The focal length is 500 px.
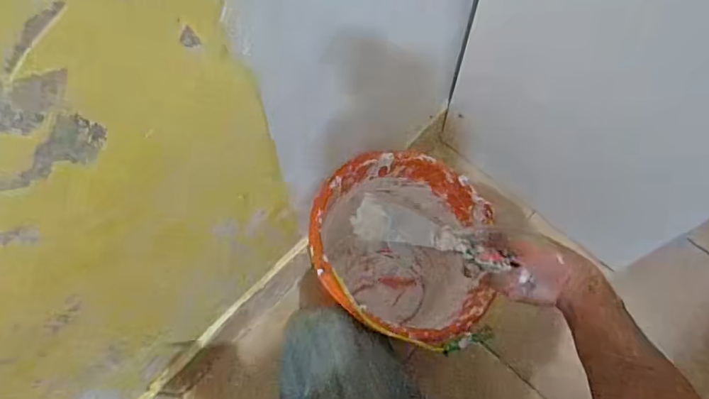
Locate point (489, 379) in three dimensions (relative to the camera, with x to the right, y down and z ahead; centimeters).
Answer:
(22.7, 30.2, 83.8)

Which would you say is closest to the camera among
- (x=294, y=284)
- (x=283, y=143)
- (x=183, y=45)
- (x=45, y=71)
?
(x=45, y=71)

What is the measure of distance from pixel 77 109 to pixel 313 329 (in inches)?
15.41

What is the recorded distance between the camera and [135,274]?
0.515 metres

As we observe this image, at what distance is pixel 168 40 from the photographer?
0.332 metres

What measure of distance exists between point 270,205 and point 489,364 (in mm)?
482

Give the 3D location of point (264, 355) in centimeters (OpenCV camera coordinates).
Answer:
(-15.3, 26.6, 85.1)

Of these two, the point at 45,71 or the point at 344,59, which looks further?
the point at 344,59

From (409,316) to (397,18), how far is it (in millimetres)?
490

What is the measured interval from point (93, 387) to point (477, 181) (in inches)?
28.38

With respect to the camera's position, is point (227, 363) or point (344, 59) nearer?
point (344, 59)

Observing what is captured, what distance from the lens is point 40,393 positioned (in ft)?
1.660

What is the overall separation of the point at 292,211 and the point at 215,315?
0.636ft

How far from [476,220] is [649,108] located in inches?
14.93

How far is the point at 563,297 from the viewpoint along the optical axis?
0.542m

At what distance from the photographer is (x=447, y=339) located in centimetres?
63.2

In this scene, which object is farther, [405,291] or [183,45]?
[405,291]

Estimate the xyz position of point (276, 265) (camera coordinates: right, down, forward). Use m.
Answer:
(-0.120, 0.101, 0.771)

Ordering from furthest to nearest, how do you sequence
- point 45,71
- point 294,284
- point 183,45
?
point 294,284
point 183,45
point 45,71

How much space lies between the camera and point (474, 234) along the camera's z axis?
22.37 inches

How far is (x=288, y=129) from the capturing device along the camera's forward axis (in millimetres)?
615

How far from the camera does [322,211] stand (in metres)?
0.686

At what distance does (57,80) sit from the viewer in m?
0.289
